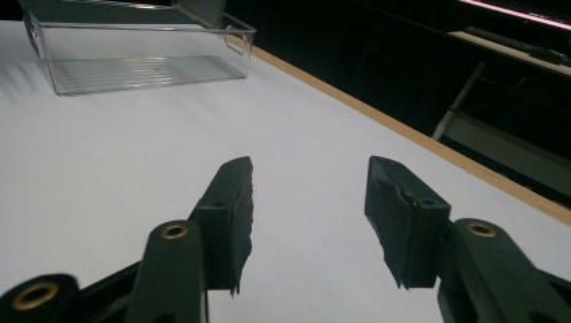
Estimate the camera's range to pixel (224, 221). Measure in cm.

About 6.9 centimetres

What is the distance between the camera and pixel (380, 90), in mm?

About 2037 millimetres

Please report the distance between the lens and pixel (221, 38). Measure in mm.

About 395 millimetres

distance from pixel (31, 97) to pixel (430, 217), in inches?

About 14.7 inches

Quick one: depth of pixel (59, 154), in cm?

About 24.2 centimetres

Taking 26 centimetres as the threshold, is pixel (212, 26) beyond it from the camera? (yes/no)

Yes

